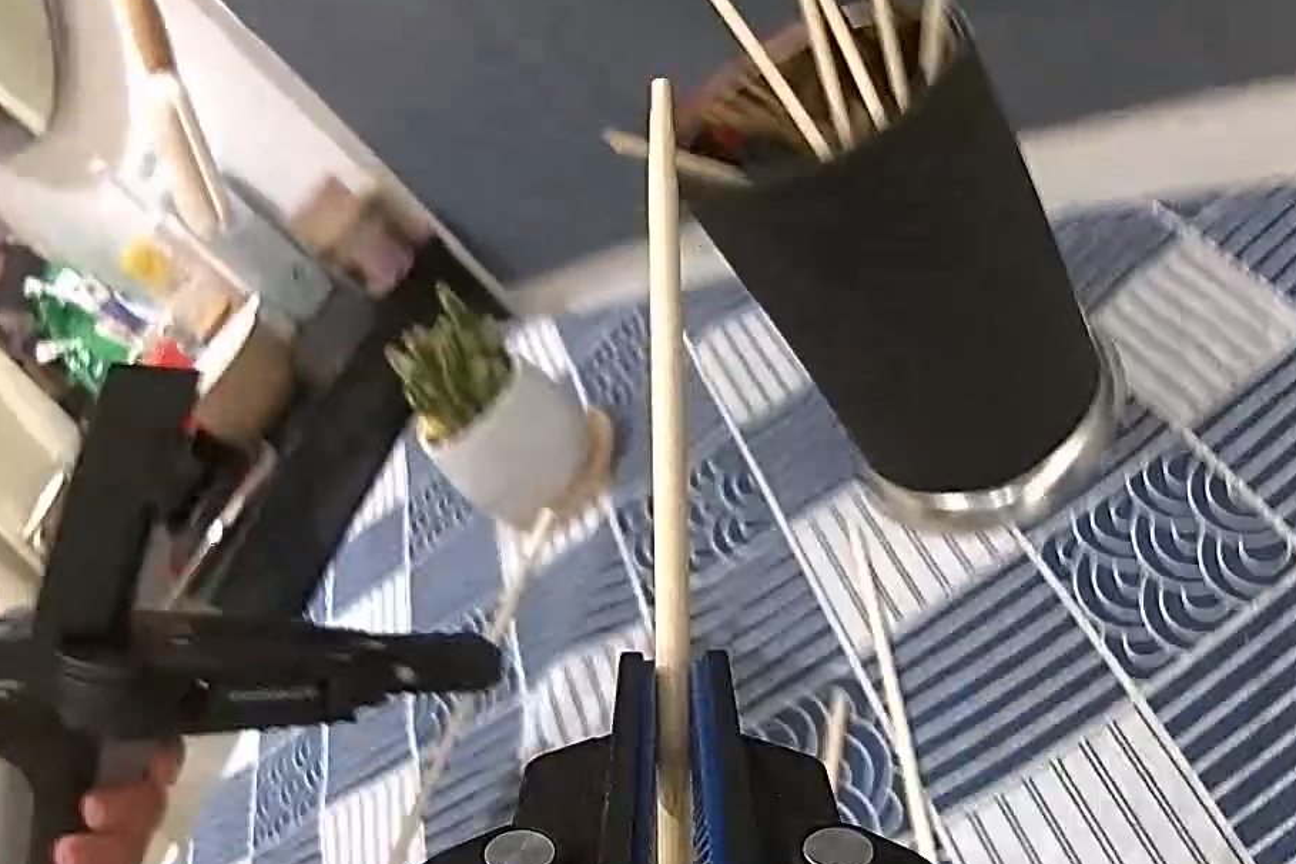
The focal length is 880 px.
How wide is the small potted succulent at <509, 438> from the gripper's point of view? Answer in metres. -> 0.069 metres
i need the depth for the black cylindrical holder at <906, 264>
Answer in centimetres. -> 23.8 centimetres
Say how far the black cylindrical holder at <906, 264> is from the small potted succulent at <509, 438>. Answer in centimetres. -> 24.5 centimetres
